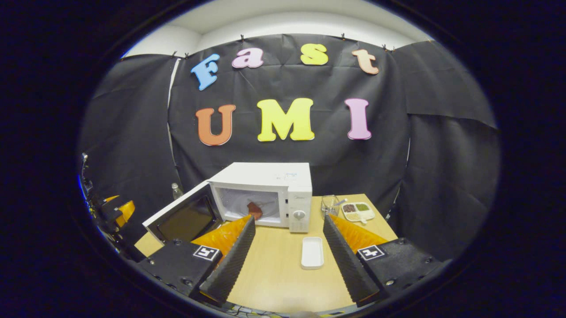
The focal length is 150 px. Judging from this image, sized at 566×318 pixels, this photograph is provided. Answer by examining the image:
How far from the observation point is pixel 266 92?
0.82m

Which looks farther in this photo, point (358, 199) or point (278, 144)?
point (278, 144)

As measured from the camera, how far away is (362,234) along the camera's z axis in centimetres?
8.6

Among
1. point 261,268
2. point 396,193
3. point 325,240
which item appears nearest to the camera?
point 261,268

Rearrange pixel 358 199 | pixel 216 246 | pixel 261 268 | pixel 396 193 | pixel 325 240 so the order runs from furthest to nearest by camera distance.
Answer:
pixel 396 193, pixel 358 199, pixel 325 240, pixel 261 268, pixel 216 246

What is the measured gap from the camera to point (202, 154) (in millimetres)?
930

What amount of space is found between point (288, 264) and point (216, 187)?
0.44 meters

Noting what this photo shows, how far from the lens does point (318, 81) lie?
0.77 metres

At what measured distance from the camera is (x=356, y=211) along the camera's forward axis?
607 millimetres

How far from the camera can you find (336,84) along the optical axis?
752mm

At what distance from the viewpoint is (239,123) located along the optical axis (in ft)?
2.85

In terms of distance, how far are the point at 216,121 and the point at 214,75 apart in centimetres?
42.3

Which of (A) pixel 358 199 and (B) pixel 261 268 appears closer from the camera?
(B) pixel 261 268

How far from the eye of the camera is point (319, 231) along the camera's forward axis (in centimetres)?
52.3

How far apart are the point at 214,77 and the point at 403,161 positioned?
1.58 meters

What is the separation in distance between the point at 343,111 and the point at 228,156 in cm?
83.5

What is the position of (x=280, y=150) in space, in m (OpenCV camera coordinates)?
(-0.032, -0.087, 0.915)

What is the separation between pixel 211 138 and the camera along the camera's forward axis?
2.938 ft

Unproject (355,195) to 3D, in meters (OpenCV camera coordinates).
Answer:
(0.437, 0.231, 0.785)

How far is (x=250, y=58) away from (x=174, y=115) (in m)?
0.79

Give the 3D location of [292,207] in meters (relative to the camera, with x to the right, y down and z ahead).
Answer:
(0.027, 0.174, 0.464)

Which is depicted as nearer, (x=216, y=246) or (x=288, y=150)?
(x=216, y=246)
